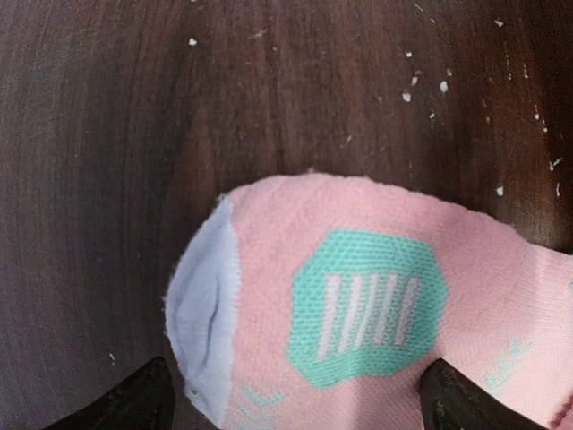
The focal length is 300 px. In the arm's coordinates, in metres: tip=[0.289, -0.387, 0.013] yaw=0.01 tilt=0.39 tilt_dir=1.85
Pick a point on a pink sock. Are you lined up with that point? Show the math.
Pink sock: at (323, 287)
Spot straight below the gripper: (297, 380)
Error right in the image: about 0.008 m
Error up in the image: about 0.035 m
Image right, in the arm's axes = (cos(yaw), sin(yaw)) = (cos(0.01), sin(0.01)) = (1.000, 0.010)
Image up, in the arm's axes = (-sin(yaw), cos(yaw)) = (-0.010, 1.000)
Move = error right * image right + error up * image up = 0.008 * (1.000, 0.010) + 0.035 * (-0.010, 1.000) = (0.008, 0.035) m
New position = tip + move = (0.289, -0.387) + (0.008, 0.035) = (0.297, -0.352) m
Length of the move = sqrt(0.008^2 + 0.035^2) = 0.036 m
Lined up (within 0.02 m)? 0.036 >= 0.02, so no
